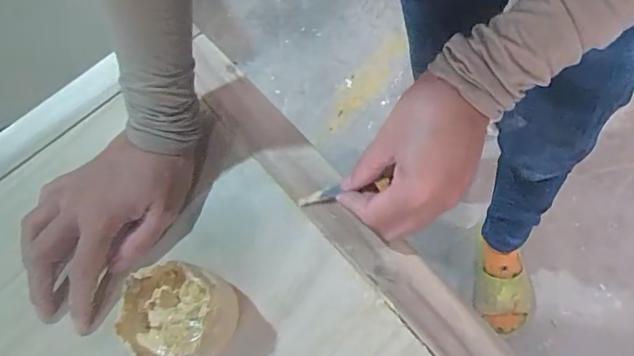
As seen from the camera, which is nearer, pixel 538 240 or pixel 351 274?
pixel 351 274

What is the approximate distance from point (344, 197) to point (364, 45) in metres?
1.044

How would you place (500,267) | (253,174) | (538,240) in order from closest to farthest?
(253,174), (500,267), (538,240)

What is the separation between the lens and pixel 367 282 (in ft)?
1.044

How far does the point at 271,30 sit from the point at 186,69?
1088mm

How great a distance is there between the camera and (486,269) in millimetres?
942

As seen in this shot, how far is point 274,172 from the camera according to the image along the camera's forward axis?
35.6 centimetres

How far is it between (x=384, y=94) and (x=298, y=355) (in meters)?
0.990

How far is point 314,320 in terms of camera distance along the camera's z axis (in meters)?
0.314

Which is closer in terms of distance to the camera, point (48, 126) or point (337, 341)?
point (337, 341)

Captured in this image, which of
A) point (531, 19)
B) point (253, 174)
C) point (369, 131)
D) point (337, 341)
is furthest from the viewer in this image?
point (369, 131)

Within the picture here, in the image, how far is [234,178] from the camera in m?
0.358

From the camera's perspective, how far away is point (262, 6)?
4.498 feet

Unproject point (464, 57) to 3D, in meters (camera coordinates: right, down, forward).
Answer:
(0.087, -0.071, 0.259)

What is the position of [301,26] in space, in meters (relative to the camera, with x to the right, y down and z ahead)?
(-0.044, -0.451, 1.339)

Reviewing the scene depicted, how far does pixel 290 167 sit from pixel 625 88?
390mm

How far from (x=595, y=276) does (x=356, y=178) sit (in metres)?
0.910

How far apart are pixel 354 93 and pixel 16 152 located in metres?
0.936

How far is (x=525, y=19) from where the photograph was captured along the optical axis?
0.803ft

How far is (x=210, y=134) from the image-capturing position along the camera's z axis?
14.66 inches

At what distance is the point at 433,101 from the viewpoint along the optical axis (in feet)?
0.892

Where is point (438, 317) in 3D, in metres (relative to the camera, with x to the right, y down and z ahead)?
(0.083, 0.095, 0.304)

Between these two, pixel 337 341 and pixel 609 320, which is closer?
pixel 337 341
